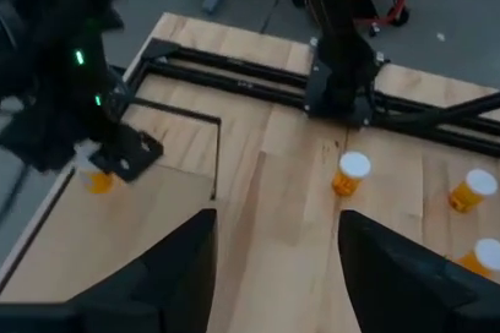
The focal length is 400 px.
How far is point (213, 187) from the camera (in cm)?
58.0
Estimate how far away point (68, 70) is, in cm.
33.7
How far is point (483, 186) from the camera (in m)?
0.588
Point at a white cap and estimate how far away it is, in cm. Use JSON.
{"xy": [493, 255], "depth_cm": 52.4}
